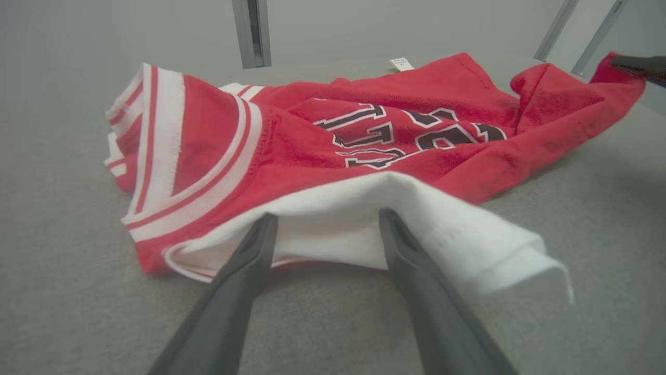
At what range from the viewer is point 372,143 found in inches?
8.27

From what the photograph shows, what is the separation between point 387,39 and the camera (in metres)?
0.686

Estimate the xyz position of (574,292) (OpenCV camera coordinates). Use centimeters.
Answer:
(14.8, 5.6, 14.9)

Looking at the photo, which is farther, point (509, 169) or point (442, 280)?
point (509, 169)

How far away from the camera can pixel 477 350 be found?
5.5 centimetres

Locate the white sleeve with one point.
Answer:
(447, 228)

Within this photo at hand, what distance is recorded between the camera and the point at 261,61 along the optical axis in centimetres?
62.2

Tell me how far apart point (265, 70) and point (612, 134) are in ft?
1.418

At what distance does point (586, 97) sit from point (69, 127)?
1.444 feet

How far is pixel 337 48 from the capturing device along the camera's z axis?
66.0cm

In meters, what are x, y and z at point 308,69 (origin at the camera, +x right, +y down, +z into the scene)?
(-0.033, -0.179, 0.348)

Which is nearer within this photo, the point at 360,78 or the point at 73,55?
the point at 360,78

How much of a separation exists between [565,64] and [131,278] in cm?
133.1

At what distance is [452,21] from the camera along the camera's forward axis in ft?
2.308

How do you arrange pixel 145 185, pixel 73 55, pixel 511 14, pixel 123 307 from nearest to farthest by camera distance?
pixel 123 307, pixel 145 185, pixel 73 55, pixel 511 14

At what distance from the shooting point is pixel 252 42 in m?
0.585

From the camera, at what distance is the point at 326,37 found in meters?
0.631

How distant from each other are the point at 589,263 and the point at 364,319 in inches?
6.29
